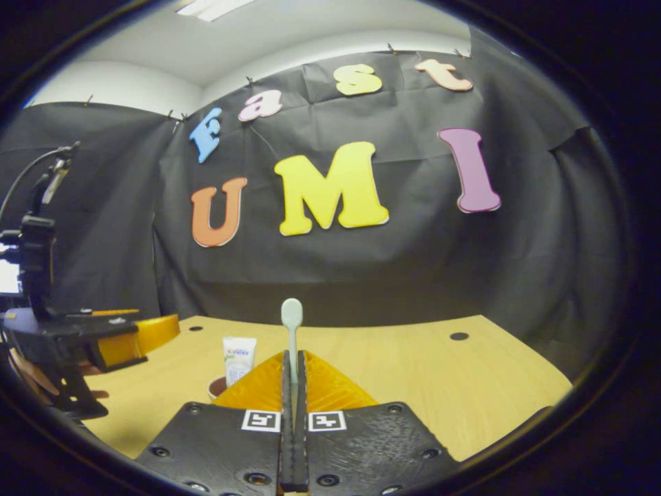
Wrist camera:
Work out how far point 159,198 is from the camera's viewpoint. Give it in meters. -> Roughly 0.952 m
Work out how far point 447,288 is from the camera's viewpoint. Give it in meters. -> Roughly 0.560 m
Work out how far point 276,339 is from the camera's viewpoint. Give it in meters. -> Roughly 0.577 m
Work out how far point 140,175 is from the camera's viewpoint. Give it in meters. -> Roughly 0.834 m
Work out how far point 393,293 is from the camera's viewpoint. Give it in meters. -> Roughly 0.605 m
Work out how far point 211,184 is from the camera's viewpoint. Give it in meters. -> Roughly 0.846 m
